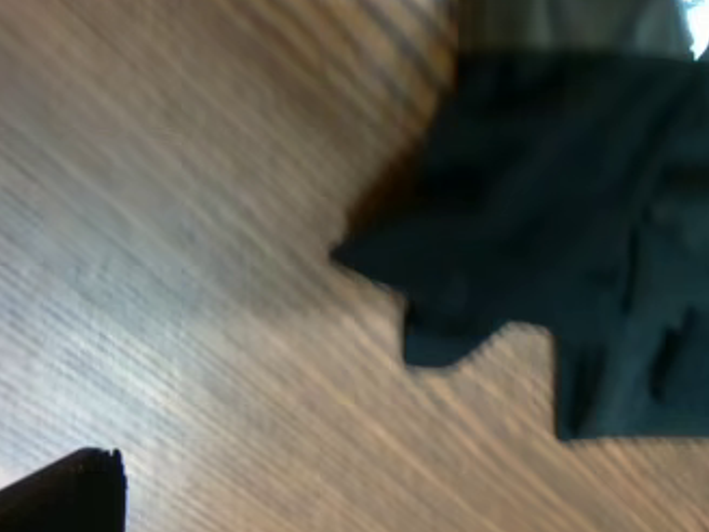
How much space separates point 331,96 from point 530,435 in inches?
4.25

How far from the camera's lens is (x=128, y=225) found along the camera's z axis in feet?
0.55

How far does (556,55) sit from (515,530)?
0.14 metres

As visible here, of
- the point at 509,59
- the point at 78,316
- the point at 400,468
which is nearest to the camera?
the point at 509,59

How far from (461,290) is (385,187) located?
0.104 ft

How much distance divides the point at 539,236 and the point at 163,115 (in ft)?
0.29

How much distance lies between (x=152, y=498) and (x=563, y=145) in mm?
140

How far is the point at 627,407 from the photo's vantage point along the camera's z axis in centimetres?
18.8

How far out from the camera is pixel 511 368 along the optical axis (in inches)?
7.28

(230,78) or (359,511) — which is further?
(359,511)

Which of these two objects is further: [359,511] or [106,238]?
[359,511]

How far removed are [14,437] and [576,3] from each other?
169 millimetres

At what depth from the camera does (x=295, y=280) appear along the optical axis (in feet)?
0.57

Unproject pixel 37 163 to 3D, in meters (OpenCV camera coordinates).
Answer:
(-0.066, -0.022, 0.160)

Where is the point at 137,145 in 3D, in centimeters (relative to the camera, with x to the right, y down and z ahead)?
(-4.6, -2.6, 15.9)

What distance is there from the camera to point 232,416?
0.19m

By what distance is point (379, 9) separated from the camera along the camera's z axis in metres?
0.15

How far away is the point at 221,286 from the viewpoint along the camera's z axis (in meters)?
0.17

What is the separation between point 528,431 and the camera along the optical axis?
0.19 meters

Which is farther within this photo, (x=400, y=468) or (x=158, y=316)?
(x=400, y=468)

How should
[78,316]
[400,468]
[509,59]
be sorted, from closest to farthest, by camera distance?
[509,59] < [78,316] < [400,468]

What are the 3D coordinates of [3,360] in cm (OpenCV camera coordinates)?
(-8.1, 2.2, 17.8)

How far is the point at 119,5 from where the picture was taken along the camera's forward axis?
14.8cm
